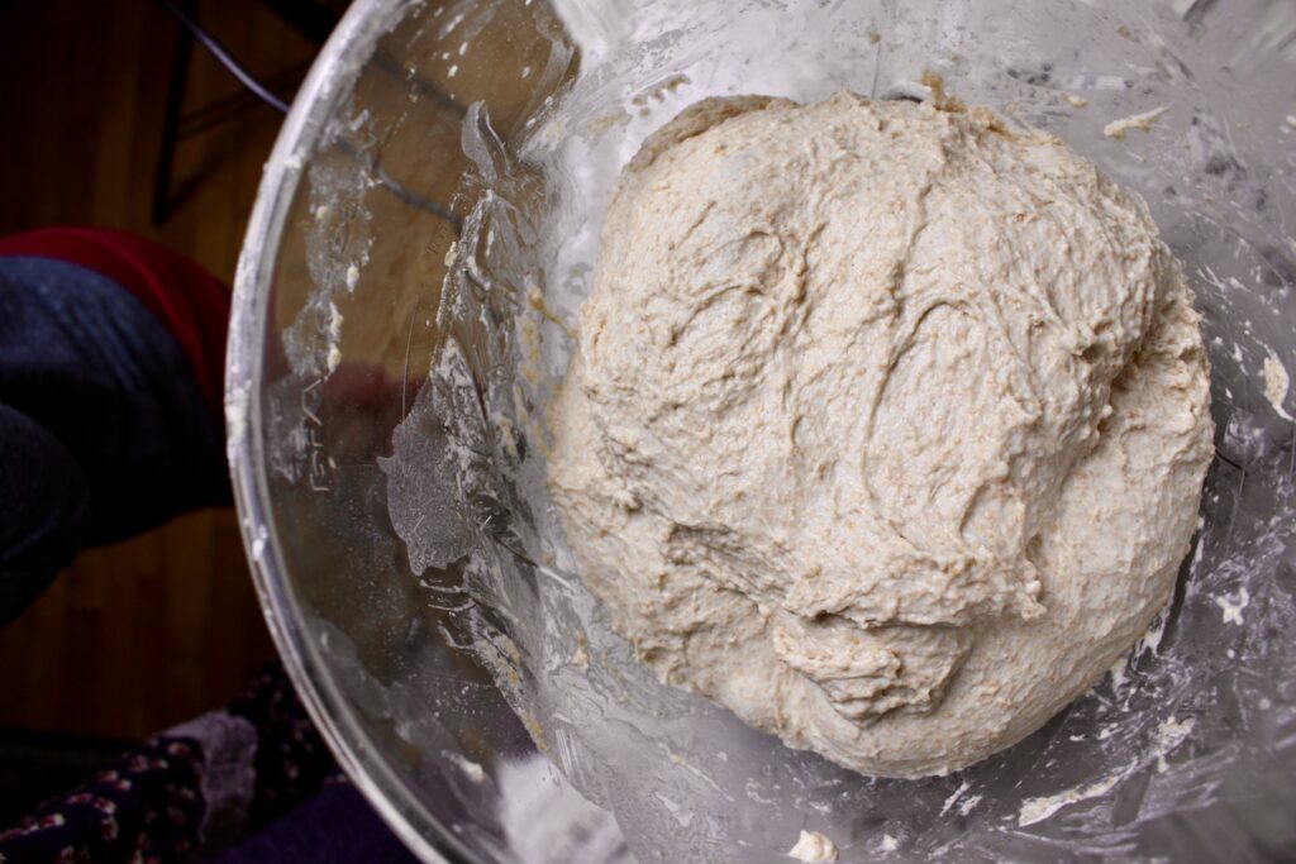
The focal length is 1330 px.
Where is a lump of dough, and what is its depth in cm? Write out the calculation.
Pixel: (881, 424)
Endpoints: (742, 98), (1016, 740)
Size in pixels = sqrt((1016 - 742)^2 + (740 - 98)^2) = 698 px
Real size: about 20.0 cm
Depth = focal length * real size / size in pixels = 1330 * 20.0 / 698 = 38.1 cm
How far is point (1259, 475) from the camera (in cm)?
40.7
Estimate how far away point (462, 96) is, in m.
0.387
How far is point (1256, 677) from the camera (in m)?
0.391
